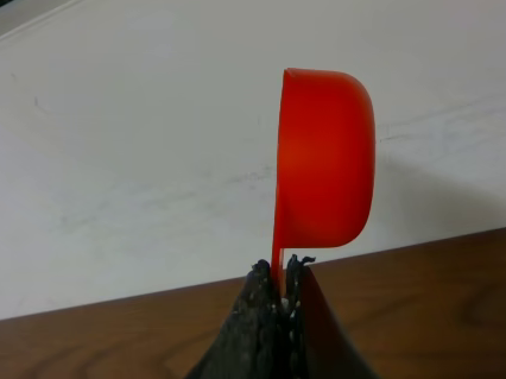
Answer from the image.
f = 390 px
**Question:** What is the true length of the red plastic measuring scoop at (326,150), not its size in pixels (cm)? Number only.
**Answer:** 4.8

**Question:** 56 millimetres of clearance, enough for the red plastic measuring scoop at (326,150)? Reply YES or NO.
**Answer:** YES.

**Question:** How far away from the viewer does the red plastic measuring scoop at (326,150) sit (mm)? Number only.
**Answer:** 94

